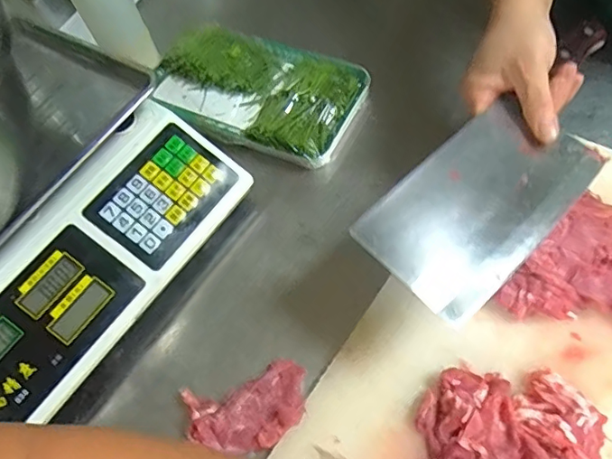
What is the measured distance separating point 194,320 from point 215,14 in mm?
582

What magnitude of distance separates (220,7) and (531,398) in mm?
755

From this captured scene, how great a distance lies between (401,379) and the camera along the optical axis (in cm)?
42.1

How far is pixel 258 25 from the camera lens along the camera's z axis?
0.953m

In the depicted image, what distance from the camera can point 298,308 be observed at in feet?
1.557

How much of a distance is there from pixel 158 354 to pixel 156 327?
0.086ft

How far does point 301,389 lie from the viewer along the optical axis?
1.380 feet

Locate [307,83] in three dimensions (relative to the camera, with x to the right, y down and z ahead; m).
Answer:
(0.001, -0.160, 0.578)

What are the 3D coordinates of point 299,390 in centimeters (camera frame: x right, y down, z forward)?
(-0.5, 12.8, 41.9)

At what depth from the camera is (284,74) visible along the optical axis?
0.607 m

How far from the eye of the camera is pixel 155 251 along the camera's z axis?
1.554 feet

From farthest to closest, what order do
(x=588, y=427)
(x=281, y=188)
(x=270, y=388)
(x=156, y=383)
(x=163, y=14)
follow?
(x=163, y=14)
(x=281, y=188)
(x=156, y=383)
(x=270, y=388)
(x=588, y=427)

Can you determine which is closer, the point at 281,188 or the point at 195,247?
the point at 195,247

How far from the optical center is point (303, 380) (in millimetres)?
428

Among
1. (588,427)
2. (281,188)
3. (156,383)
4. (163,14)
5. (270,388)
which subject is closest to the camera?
(588,427)

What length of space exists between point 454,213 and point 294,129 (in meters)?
0.218

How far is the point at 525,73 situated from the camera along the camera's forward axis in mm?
410

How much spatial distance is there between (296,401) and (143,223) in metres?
0.207

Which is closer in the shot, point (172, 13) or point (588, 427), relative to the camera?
point (588, 427)

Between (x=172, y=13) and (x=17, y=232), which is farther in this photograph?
(x=172, y=13)

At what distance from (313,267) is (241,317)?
0.262 ft

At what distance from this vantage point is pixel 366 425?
0.406m

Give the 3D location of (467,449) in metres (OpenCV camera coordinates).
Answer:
(0.113, 0.154, 0.370)
